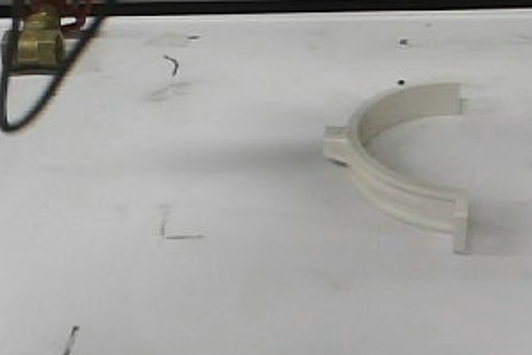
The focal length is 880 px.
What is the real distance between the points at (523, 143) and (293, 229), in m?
0.144
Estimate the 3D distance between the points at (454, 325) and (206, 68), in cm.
28.6
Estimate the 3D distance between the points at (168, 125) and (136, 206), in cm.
8.2
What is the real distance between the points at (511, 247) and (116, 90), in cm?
27.6
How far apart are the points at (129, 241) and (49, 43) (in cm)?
20.8
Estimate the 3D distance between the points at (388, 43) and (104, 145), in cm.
21.7
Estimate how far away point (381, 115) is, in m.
0.485
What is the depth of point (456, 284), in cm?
37.1
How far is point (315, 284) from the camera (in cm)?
37.3
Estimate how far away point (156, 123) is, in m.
0.506
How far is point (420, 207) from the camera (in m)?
0.404
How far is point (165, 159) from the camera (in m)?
0.467
